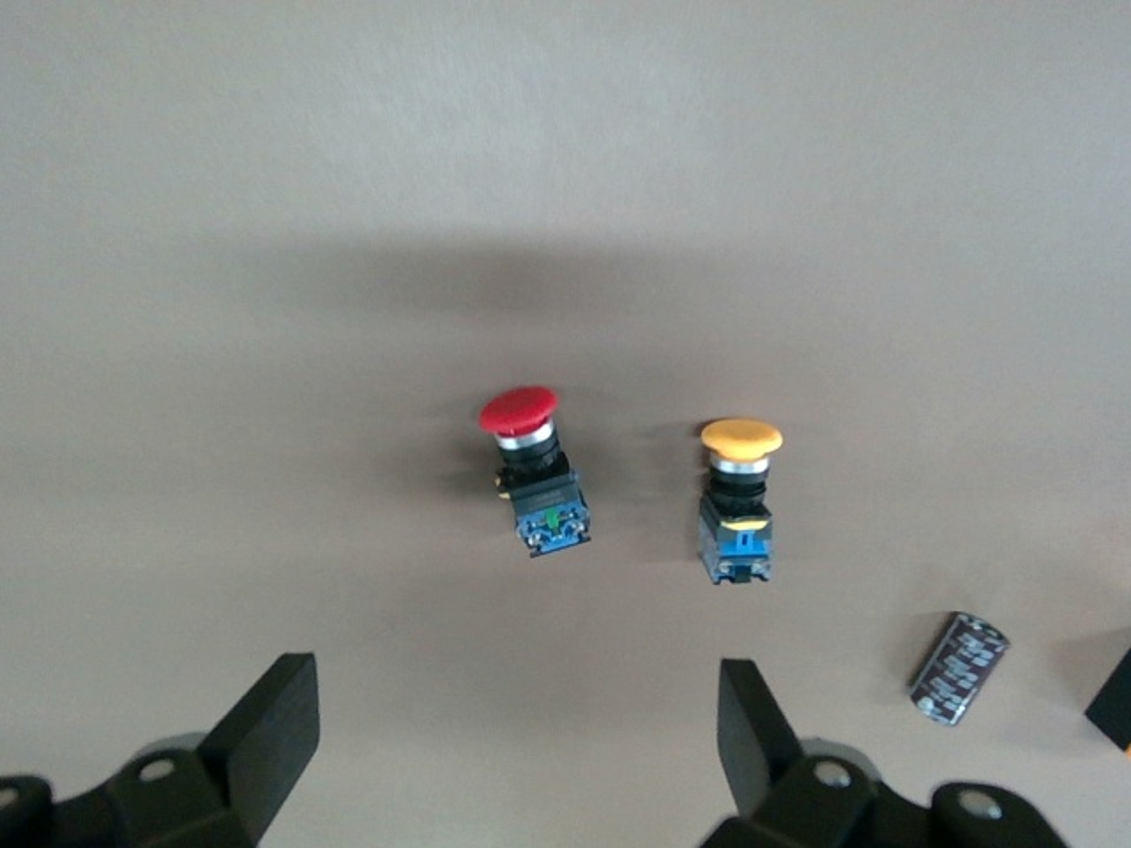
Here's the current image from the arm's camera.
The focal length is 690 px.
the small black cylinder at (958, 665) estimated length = 0.07 m
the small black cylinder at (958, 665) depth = 0.40 m
